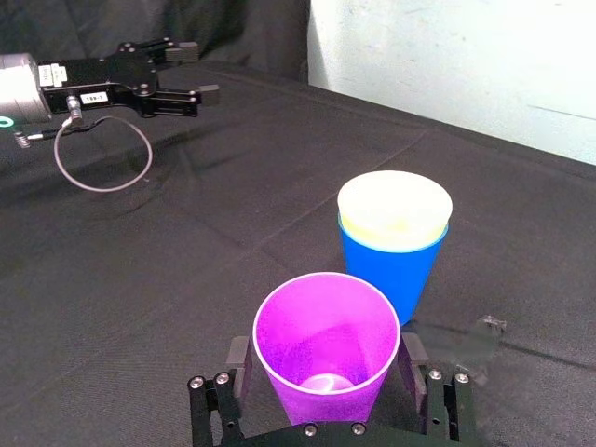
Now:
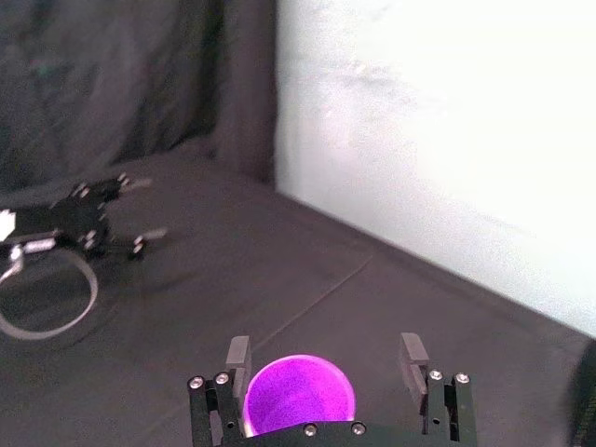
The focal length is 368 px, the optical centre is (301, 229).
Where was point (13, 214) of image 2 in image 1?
[63, 67]
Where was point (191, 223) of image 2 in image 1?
[231, 115]
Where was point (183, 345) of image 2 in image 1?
[242, 207]
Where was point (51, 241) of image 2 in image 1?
[104, 95]
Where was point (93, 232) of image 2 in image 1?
[145, 85]
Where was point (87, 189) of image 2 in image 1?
[132, 48]
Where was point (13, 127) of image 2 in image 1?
[40, 29]
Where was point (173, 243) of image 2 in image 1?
[216, 131]
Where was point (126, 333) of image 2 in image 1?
[183, 201]
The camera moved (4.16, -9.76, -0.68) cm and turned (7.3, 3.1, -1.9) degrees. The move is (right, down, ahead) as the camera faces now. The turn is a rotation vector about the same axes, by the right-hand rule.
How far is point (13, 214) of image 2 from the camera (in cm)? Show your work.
Same point in image 1: (63, 67)
Lens distortion: small
Without the rotation = (63, 67) rotated by (-7.3, -3.1, 1.9) degrees = (51, 108)
Shift in y = 108 − 214 = -106 px
Pixels from centre = 108 − 229 = -121 px
Depth = (focal length × move down − pixels from centre × move ahead) ÷ shift = (368 × (-9.76) − (-121) × (-0.68)) ÷ (-106) = (-3591.68 − 82.28) ÷ (-106) = -3673.96 ÷ (-106) = 34.7 cm
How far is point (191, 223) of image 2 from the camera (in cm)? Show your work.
Same point in image 1: (231, 115)
Lens distortion: small
Without the rotation = (231, 115) rotated by (-7.3, -3.1, 1.9) degrees = (216, 161)
Shift in y = 161 − 223 = -62 px
Pixels from centre = 161 − 229 = -68 px
Depth = (focal length × move down − pixels from centre × move ahead) ÷ shift = (368 × (-9.76) − (-68) × (-0.68)) ÷ (-62) = (-3591.68 − 46.24) ÷ (-62) = -3637.92 ÷ (-62) = 58.7 cm
